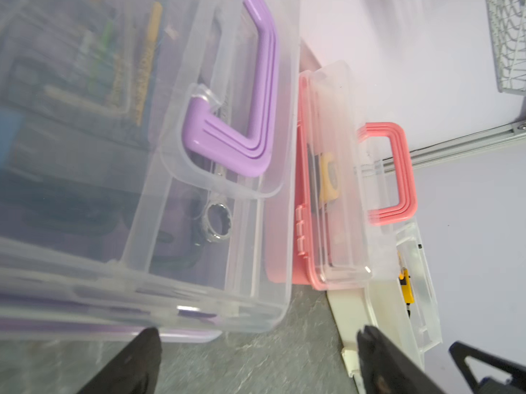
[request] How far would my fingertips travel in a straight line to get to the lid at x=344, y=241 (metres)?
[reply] I estimate 0.186 metres.
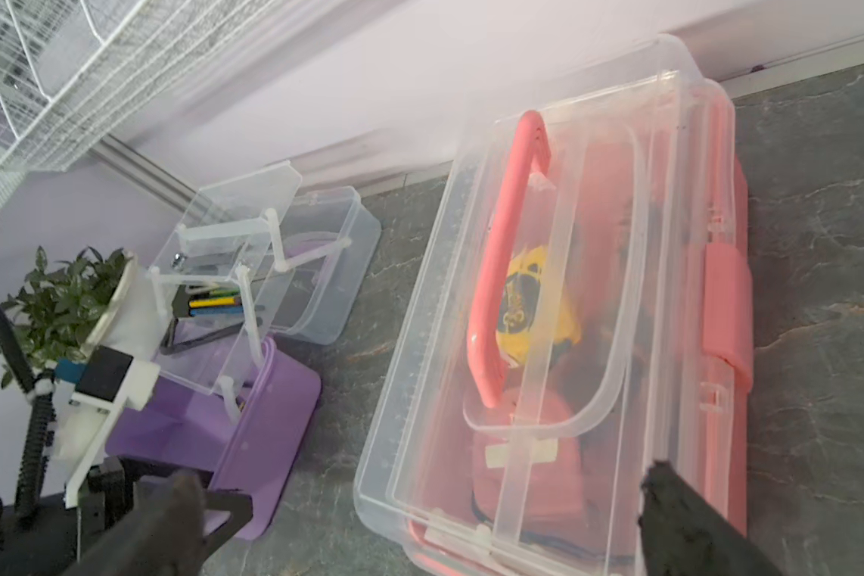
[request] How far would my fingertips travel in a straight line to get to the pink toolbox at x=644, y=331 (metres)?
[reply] I estimate 0.148 metres.
